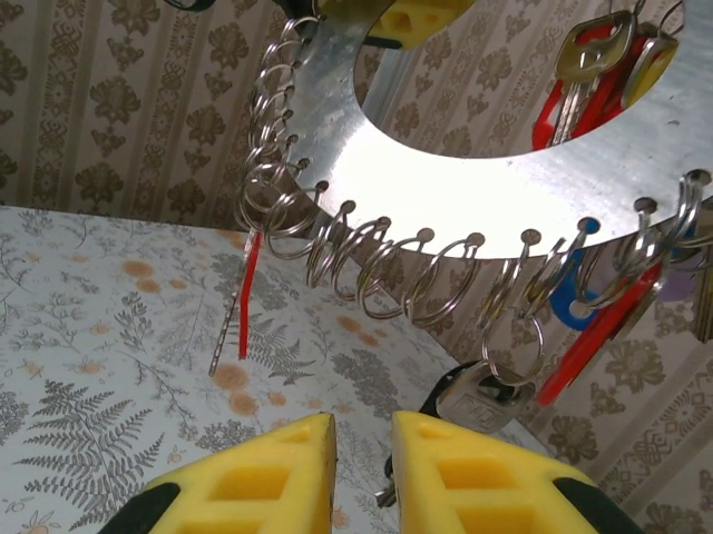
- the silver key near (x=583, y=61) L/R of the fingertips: Right.
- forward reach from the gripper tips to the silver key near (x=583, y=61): 0.087 m.
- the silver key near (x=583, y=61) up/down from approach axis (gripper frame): 0.073 m up.
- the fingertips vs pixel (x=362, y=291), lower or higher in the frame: Lower.
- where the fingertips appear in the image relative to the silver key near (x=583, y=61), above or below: Below.
